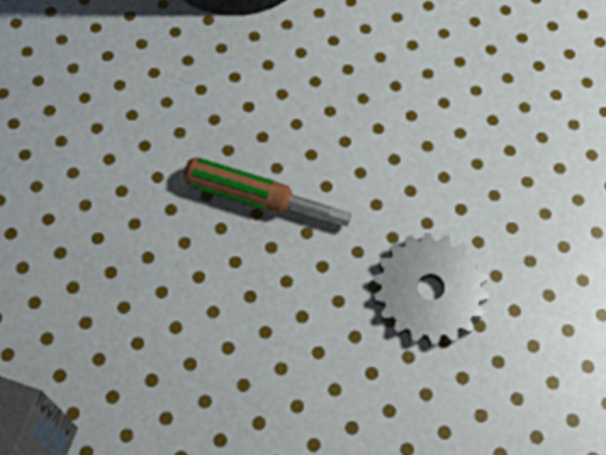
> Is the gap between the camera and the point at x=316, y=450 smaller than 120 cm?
Yes
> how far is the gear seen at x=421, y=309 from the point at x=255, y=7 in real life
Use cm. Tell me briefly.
Around 18.4 cm.
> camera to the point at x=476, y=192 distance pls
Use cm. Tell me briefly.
The depth is 52.9 cm.
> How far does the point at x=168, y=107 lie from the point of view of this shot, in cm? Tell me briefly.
The camera is 54.4 cm from the point at x=168, y=107.
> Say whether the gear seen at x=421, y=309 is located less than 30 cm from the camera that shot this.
No
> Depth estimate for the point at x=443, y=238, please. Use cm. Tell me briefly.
Roughly 51.3 cm.
